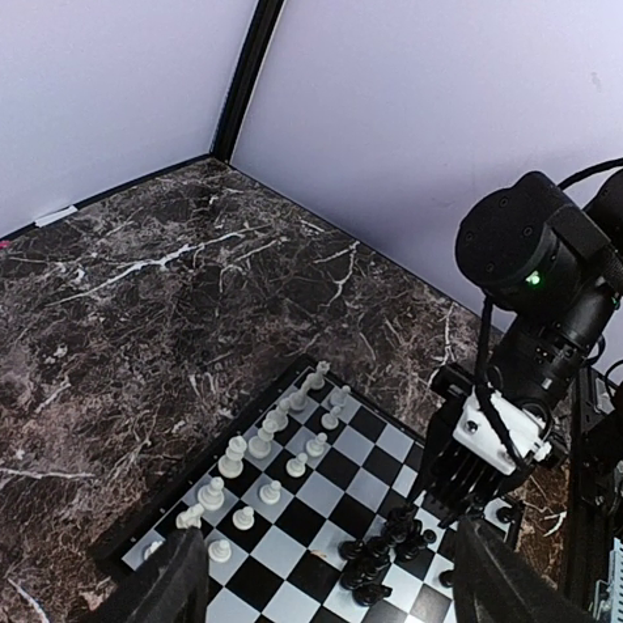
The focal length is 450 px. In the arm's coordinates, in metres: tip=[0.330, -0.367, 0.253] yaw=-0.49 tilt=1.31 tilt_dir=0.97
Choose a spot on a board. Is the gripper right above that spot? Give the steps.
Board: pixel (280, 576)
Going straight down, the gripper lands: below the image
Offset right in the image ≈ 0.049 m
Offset up in the image ≈ 0.058 m
Image right, in the arm's axes = (cos(yaw), sin(yaw)) = (cos(-0.49), sin(-0.49)) = (0.882, -0.471)
Image up, in the arm's axes = (-sin(yaw), cos(yaw)) = (0.471, 0.882)
Move = offset right * image right + offset up * image up = 0.049 * (0.882, -0.471) + 0.058 * (0.471, 0.882) = (0.071, 0.028) m
New position = tip + move = (0.330, -0.367) + (0.071, 0.028) = (0.401, -0.339) m
Distance to move = sqrt(0.071^2 + 0.028^2) = 0.076 m
Lined up (within 0.02 m)? 0.076 >= 0.02, so no
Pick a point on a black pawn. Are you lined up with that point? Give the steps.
Black pawn: pixel (367, 596)
Going straight down, the gripper lands: below the image
Offset right in the image ≈ 0.113 m
Offset up in the image ≈ 0.047 m
Image right, in the arm's axes = (cos(yaw), sin(yaw)) = (cos(-0.49), sin(-0.49)) = (0.882, -0.471)
Image up, in the arm's axes = (-sin(yaw), cos(yaw)) = (0.471, 0.882)
Move = offset right * image right + offset up * image up = 0.113 * (0.882, -0.471) + 0.047 * (0.471, 0.882) = (0.122, -0.012) m
New position = tip + move = (0.330, -0.367) + (0.122, -0.012) = (0.452, -0.379) m
Distance to move = sqrt(0.122^2 + (-0.012)^2) = 0.123 m
Lined up (within 0.02 m)? 0.123 >= 0.02, so no
